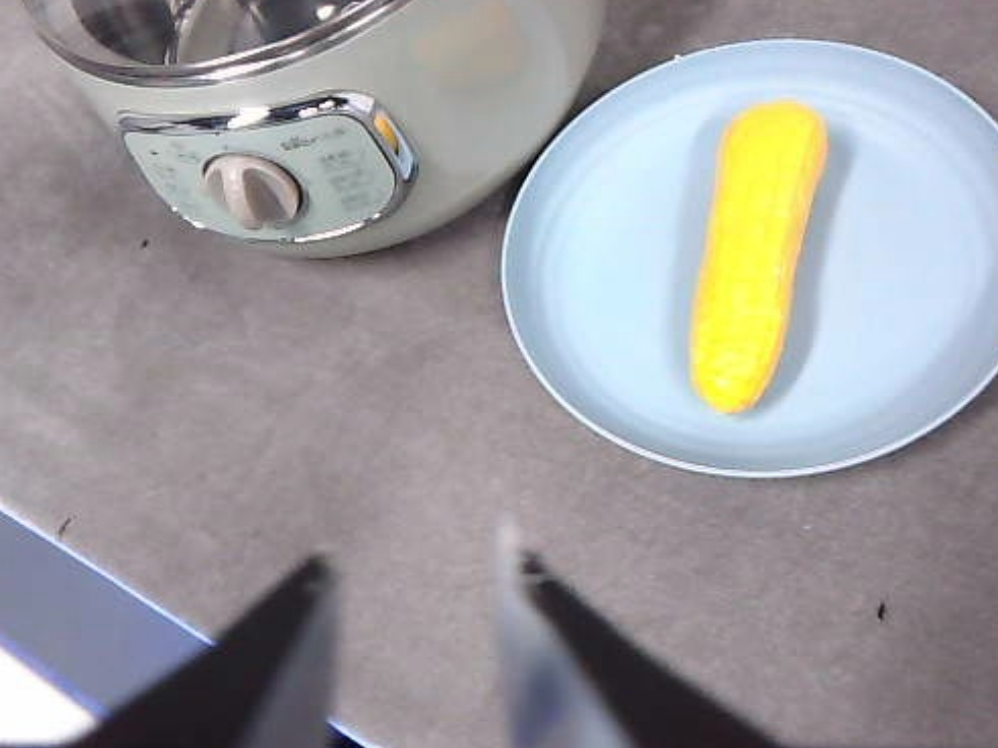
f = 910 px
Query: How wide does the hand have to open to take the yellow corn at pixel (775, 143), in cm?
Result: 3.3 cm
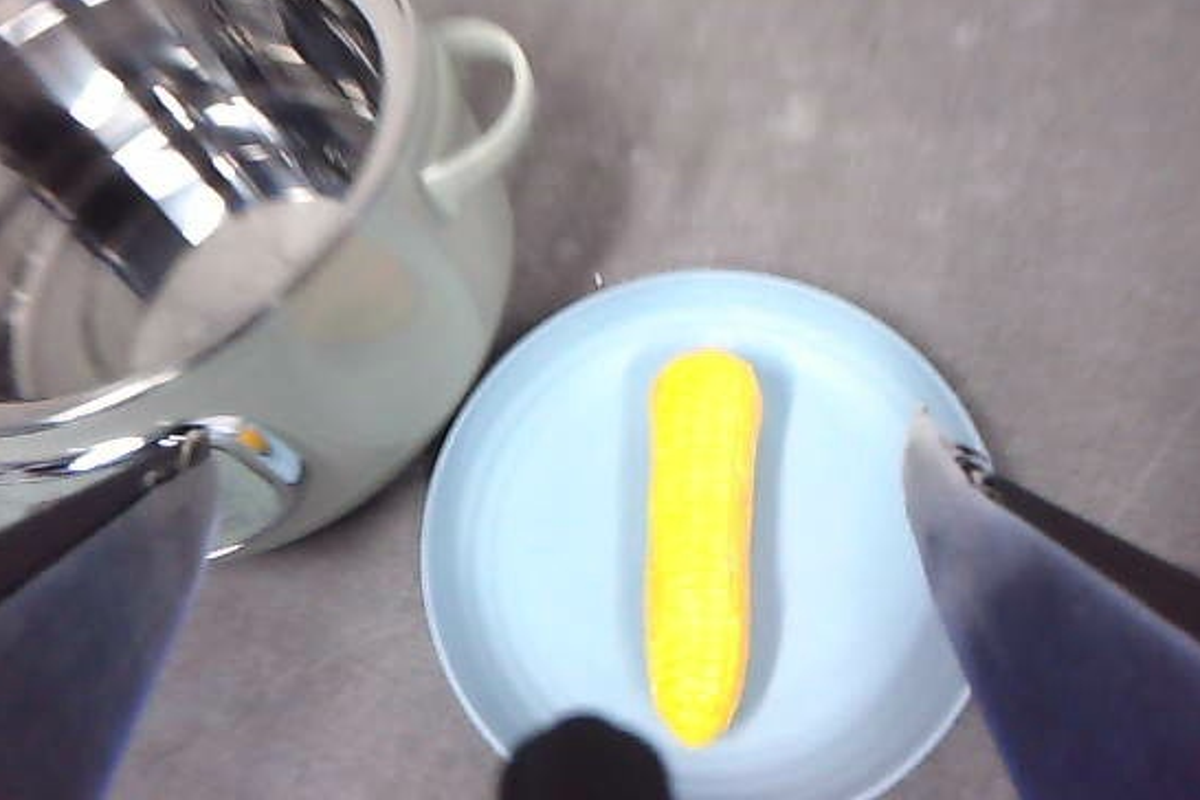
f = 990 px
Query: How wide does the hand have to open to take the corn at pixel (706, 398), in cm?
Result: 3.2 cm
